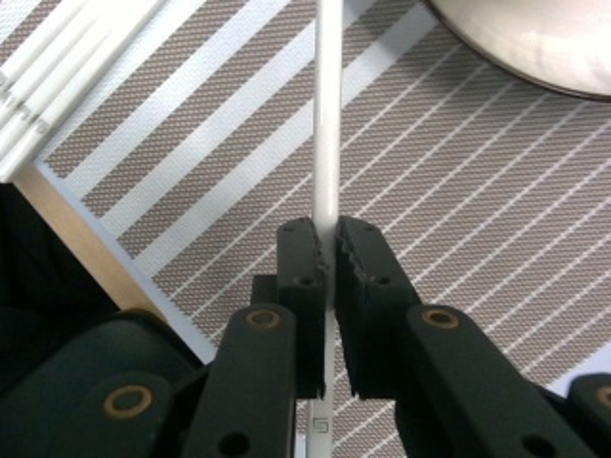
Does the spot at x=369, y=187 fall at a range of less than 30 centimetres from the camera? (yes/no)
yes
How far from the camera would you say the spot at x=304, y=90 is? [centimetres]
roughly 16.9 centimetres
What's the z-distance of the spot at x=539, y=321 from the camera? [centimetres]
roughly 18.5 centimetres
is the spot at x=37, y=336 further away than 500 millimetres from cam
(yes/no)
no
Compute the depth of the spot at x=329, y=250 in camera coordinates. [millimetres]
roughly 100 millimetres
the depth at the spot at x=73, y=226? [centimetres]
roughly 18.9 centimetres
